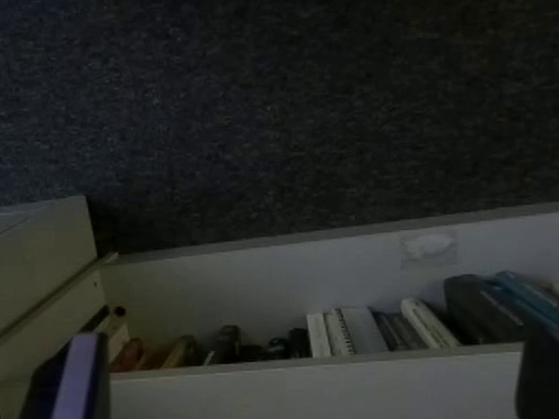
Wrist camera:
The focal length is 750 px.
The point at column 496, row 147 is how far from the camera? Along the camera's viewing axis, the point at column 496, row 147 is 111.2 cm out.
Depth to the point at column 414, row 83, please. In camera coordinates, the point at column 414, row 83 has a depth of 110.4 cm.
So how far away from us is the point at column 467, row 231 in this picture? The camera depth at the point at column 467, row 231 is 107.3 cm.
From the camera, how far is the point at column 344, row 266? From where the picture was taken, the point at column 344, row 266 is about 109.7 cm away.
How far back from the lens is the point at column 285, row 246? The camera sees the point at column 285, row 246 at a depth of 110.1 cm.
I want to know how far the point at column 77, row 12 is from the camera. The distance between the lens and the point at column 77, row 12 is 112.8 cm.
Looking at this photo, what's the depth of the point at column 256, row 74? The z-distance from the camera to the point at column 256, row 74 is 112.1 cm.
